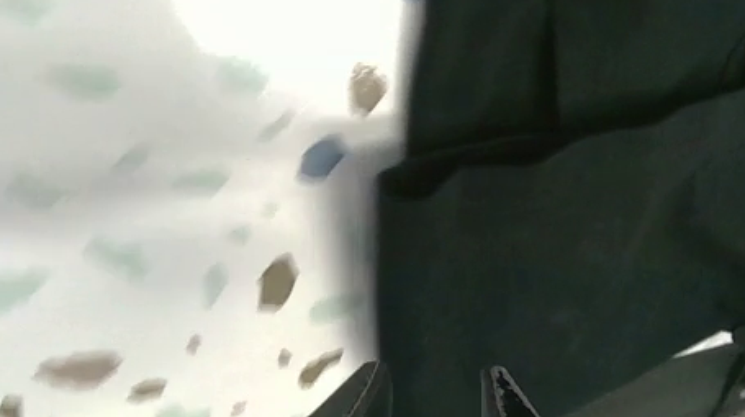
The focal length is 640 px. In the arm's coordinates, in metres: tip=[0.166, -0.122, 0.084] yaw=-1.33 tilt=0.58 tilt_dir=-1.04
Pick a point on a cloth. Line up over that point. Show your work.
Cloth: at (609, 195)
Going straight down, the gripper lands at: (306, 213)
Gap right in the image ≈ 0.112 m
Gap up in the image ≈ -0.020 m (as if seen from straight overhead; perspective puts the point's pixel above the landing spot)
Image right, in the arm's axes = (cos(yaw), sin(yaw)) = (cos(-1.33), sin(-1.33)) = (0.238, -0.971)
Image up, in the arm's axes = (-sin(yaw), cos(yaw)) = (0.971, 0.238)
Move = gap right * image right + gap up * image up = 0.112 * (0.238, -0.971) + (-0.020) * (0.971, 0.238) = (0.007, -0.114) m
Target = tip + move = (0.166, -0.122) + (0.007, -0.114) = (0.173, -0.236) m
Distance to move = sqrt(0.007^2 + (-0.114)^2) = 0.114 m
Already lined up (within 0.02 m)? 0.114 >= 0.02, so no
